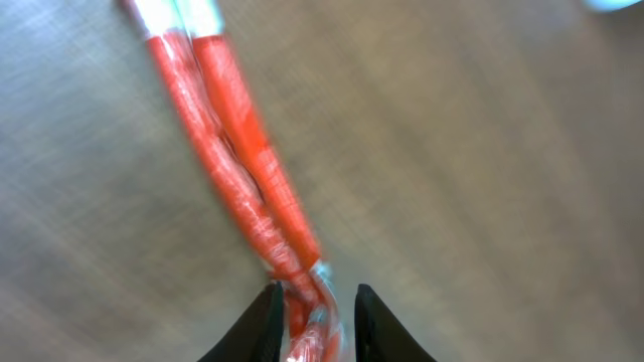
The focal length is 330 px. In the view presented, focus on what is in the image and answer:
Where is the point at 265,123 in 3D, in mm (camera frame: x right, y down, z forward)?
(-20, -21, 122)

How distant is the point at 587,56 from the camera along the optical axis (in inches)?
8.52

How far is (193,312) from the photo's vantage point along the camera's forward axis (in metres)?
0.11

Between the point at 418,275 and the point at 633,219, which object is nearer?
the point at 418,275

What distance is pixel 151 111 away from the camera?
0.11 m

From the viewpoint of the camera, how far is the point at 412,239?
14.9cm

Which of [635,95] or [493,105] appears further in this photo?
[635,95]

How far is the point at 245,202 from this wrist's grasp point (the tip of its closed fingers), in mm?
41

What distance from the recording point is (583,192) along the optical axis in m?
0.21

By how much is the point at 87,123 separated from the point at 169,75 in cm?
2.9

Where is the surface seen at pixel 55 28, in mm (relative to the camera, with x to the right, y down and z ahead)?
(-78, -45, 96)

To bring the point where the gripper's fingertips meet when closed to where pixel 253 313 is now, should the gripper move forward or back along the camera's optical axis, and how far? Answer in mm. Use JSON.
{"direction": "back", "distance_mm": 22}

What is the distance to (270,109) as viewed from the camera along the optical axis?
0.404ft

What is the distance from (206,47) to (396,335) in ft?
0.33

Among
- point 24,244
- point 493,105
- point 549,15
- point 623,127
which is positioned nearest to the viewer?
point 24,244

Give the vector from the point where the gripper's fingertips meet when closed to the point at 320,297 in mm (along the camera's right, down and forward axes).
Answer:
(1, 9, 26)

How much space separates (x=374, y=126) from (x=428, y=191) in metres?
0.04

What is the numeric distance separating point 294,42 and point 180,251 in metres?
0.09

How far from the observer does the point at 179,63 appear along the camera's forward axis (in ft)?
0.34

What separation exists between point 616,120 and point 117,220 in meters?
0.31

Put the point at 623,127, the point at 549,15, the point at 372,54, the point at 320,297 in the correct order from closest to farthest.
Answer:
1. the point at 320,297
2. the point at 372,54
3. the point at 549,15
4. the point at 623,127

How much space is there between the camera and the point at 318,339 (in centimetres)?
11.6

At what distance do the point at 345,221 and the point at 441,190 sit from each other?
54 mm

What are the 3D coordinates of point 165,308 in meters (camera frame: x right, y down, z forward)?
(-0.050, 0.042, 0.106)

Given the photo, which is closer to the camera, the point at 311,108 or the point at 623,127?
the point at 311,108

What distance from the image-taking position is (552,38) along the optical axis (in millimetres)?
201

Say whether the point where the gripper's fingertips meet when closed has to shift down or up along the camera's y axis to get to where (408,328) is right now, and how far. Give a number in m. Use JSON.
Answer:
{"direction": "down", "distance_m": 0.032}
